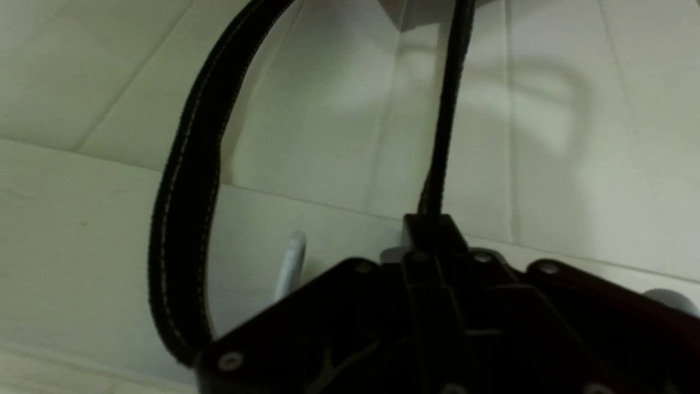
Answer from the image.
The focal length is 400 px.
**Question:** Find the distance between the spot at (363,170) and the camera. Report lengths in mm.
**Answer:** approximately 231 mm

**Question:** From where the camera is, is the spot at (364,51) the more distant one compared to the spot at (23,337)? Return a boolean.
**Answer:** true

**Question:** From where the camera sits, does the spot at (545,175) lie nearer than the spot at (319,215)? Return a boolean.
**Answer:** false

**Question:** What distance is the spot at (32,282) from the camera at? Report lengths in mm.
**Answer:** approximately 165 mm

**Question:** What's the straight distance from the spot at (32,282) over to the spot at (23,337)? Report lengths in mm.
**Answer:** approximately 23 mm

**Question:** From where this photo was taken, how far away is the spot at (19,342)? Report lengths in mm.
**Answer:** approximately 153 mm

**Question:** I'd like to know the distance between the spot at (364,51) and the spot at (363,170). Report lengths in mm.
**Answer:** approximately 107 mm

